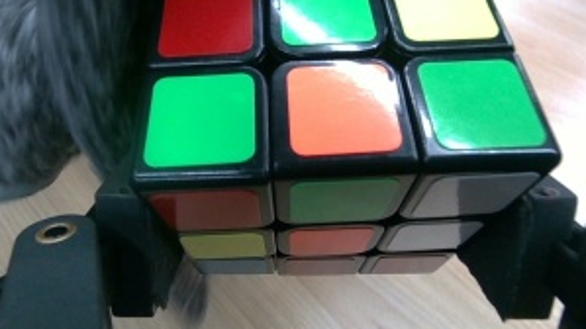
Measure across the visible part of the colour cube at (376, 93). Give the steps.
Real size ≈ 6.0 cm
Endpoints: (142, 98), (532, 90)
Size in the image = √((532 - 142)² + (98 - 90)²) = 390 px
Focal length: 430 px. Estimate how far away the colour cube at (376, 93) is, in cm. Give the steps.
Distance = focal length × real size / size in the image = 430 × 6.0 / 390 = 6.6 cm
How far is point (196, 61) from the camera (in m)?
0.070
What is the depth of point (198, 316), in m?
0.174
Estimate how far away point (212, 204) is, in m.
0.067
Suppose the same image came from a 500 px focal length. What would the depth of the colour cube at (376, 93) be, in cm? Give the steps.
Distance = focal length × real size / size in the image = 500 × 6.0 / 390 = 7.7 cm
